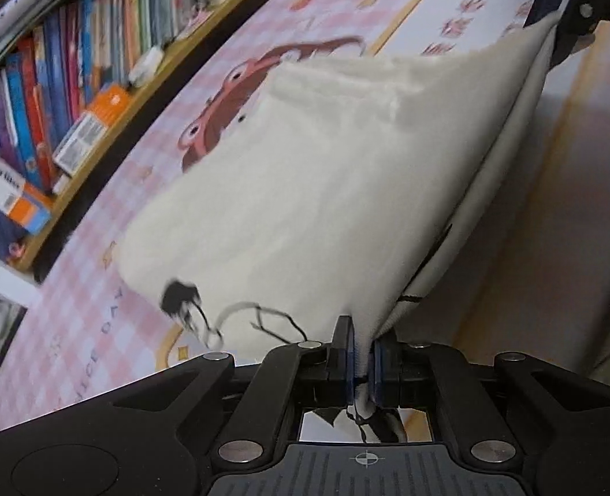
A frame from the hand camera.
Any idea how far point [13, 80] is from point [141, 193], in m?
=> They're about 0.299 meters apart.
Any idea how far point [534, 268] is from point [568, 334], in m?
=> They're about 0.040 meters apart.
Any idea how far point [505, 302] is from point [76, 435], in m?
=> They're about 0.194 meters apart.
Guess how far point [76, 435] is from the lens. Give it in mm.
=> Somewhere near 64 millimeters.
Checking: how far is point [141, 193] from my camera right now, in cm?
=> About 48.2 centimeters.
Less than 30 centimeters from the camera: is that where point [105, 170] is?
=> no
